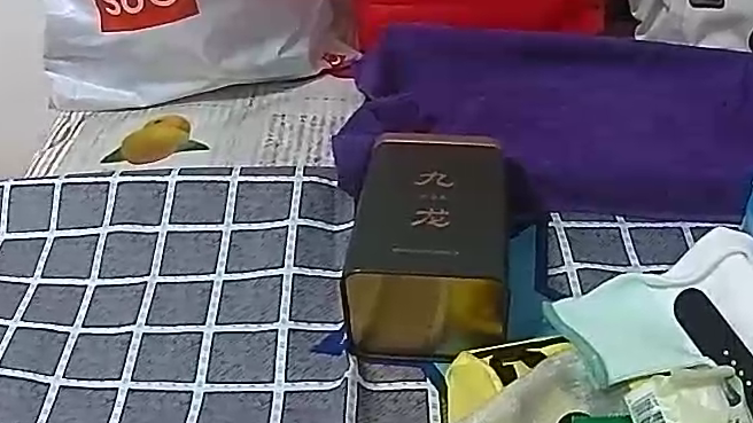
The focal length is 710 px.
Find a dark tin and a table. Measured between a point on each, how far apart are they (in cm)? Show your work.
Dark tin: pixel (429, 247), depth ~ 33.5 cm
Table: pixel (114, 315), depth ~ 36.9 cm
Difference in the image plane ~ 19.0 cm
Depth difference = 36.9 - 33.5 = 3.4 cm
Total distance = sqrt(difference in the image plane**2 + depth difference**2) = sqrt(19.0**2 + 3.4**2) = 19.3 cm
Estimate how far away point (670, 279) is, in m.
0.350
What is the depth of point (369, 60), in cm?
54.5
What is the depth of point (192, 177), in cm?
44.0
